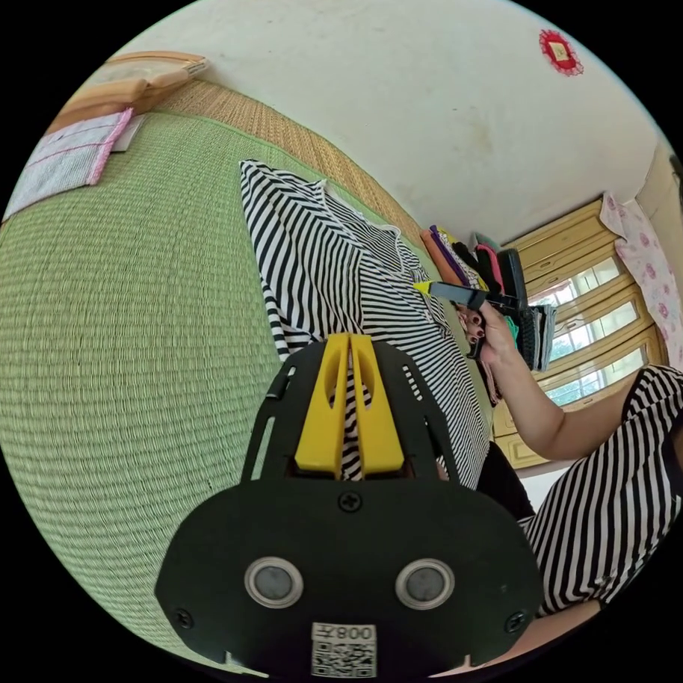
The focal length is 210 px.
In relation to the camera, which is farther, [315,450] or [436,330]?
[436,330]

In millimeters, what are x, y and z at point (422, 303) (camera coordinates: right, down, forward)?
(229, -109, 563)

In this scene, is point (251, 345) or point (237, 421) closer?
point (237, 421)

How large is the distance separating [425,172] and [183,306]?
3.586 ft

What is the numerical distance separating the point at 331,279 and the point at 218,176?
22.4cm

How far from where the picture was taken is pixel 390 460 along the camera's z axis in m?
0.062

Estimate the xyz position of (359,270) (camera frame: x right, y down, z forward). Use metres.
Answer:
(0.032, -0.126, 0.363)

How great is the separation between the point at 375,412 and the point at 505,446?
2.208 meters

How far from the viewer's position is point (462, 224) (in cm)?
117.3

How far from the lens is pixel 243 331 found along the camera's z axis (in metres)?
0.181

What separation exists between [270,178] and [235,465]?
0.364 meters

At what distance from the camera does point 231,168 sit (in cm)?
22.4

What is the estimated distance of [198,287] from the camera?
0.526ft

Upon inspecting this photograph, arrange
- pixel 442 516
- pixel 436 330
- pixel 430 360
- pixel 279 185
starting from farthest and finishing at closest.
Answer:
pixel 436 330 → pixel 430 360 → pixel 279 185 → pixel 442 516

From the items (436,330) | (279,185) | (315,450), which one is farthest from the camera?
(436,330)

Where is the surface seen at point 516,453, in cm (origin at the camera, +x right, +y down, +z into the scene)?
(164.4, 105.9, 138.0)

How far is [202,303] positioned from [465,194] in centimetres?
136.5

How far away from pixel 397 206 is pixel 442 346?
2.354ft

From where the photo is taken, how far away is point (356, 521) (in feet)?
0.137

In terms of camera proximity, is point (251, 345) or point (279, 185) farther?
point (279, 185)

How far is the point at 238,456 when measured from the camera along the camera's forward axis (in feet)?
0.453

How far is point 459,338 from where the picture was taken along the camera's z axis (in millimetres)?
754

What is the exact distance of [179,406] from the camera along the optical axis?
0.123 meters
